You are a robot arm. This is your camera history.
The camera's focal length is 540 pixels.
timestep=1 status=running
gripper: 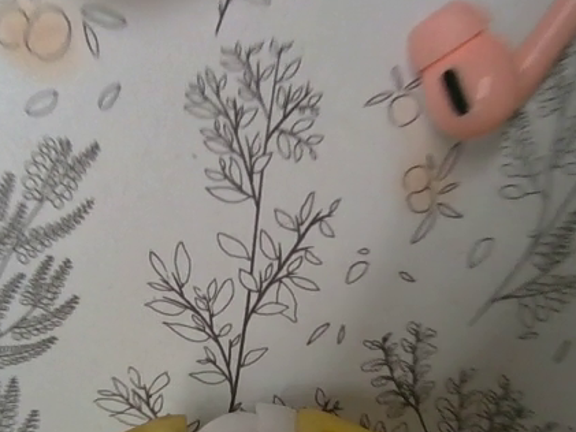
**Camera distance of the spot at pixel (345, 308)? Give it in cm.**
10cm or so.

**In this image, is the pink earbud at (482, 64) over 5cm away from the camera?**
yes

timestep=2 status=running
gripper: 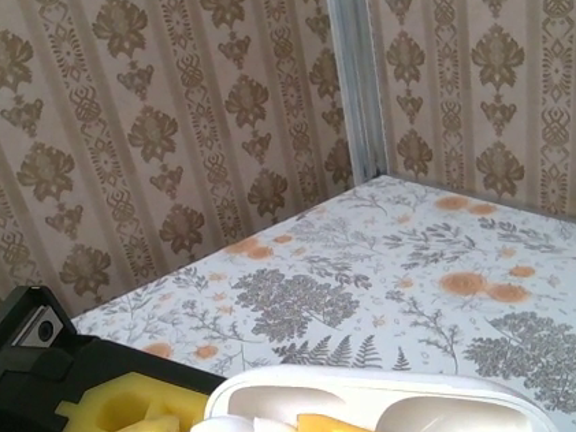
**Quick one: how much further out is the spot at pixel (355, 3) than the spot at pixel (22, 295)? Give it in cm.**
About 63cm further away.

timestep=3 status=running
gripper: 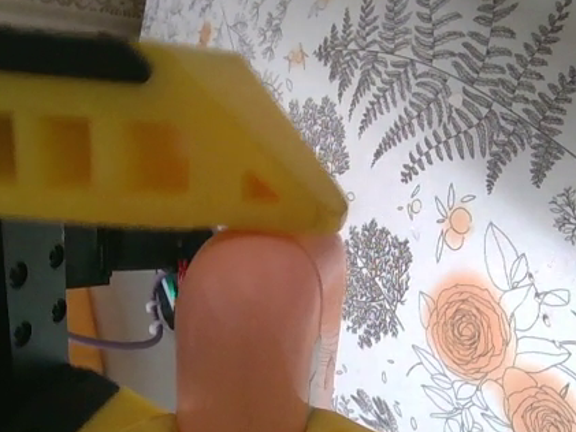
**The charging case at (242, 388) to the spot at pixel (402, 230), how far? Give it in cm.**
About 18cm apart.

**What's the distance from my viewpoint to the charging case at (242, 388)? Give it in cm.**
I'd estimate 8cm.

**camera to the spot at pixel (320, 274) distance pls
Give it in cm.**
8cm.

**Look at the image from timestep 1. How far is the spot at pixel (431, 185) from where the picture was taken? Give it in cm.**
I'd estimate 10cm.

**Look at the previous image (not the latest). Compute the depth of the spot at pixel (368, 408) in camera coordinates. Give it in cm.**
That's 9cm.

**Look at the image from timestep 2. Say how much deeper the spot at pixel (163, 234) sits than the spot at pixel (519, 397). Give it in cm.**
Around 64cm, I think.

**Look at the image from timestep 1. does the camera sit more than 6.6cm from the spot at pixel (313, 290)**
yes

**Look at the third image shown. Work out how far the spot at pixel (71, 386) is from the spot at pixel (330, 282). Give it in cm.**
They're about 8cm apart.

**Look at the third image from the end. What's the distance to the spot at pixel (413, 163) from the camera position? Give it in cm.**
10cm, roughly.

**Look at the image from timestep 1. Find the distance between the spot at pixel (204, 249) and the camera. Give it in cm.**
I'd say 10cm.

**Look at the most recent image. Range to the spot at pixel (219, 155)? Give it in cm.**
Around 7cm.

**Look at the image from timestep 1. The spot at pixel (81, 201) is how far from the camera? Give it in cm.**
It's 9cm away.

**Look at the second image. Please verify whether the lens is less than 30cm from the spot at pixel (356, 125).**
no

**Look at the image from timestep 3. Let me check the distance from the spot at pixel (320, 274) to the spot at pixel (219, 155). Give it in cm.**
My estimate is 2cm.

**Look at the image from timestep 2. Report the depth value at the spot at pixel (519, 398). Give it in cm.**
I'd estimate 8cm.

